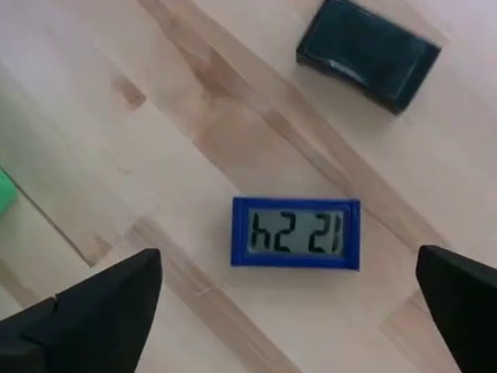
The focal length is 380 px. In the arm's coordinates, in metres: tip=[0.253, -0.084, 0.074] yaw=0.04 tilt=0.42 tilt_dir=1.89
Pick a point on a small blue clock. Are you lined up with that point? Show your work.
Small blue clock: at (296, 233)
Going straight down, the gripper lands at: (304, 249)
Offset right in the image: about -0.004 m
Offset up in the image: about 0.007 m
Image right, in the arm's axes = (cos(yaw), sin(yaw)) = (cos(0.04), sin(0.04)) = (0.999, 0.040)
Image up, in the arm's axes = (-sin(yaw), cos(yaw)) = (-0.040, 0.999)
Move = offset right * image right + offset up * image up = -0.004 * (0.999, 0.040) + 0.007 * (-0.040, 0.999) = (-0.004, 0.007) m
Target = tip + move = (0.253, -0.084) + (-0.004, 0.007) = (0.249, -0.077) m
Length of the move = sqrt((-0.004)^2 + 0.007^2) = 0.008 m
Lined up (within 0.02 m)? 0.008 < 0.02, so yes
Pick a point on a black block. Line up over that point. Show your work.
Black block: at (369, 52)
Going straight down, the gripper lands at: (304, 249)
Offset right in the image: about 0.031 m
Offset up in the image: about 0.094 m
Image right, in the arm's axes = (cos(yaw), sin(yaw)) = (cos(0.04), sin(0.04)) = (0.999, 0.040)
Image up, in the arm's axes = (-sin(yaw), cos(yaw)) = (-0.040, 0.999)
Move = offset right * image right + offset up * image up = 0.031 * (0.999, 0.040) + 0.094 * (-0.040, 0.999) = (0.027, 0.095) m
Target = tip + move = (0.253, -0.084) + (0.027, 0.095) = (0.280, 0.011) m
Length of the move = sqrt(0.027^2 + 0.095^2) = 0.099 m
Already lined up (within 0.02 m)? 0.099 >= 0.02, so no
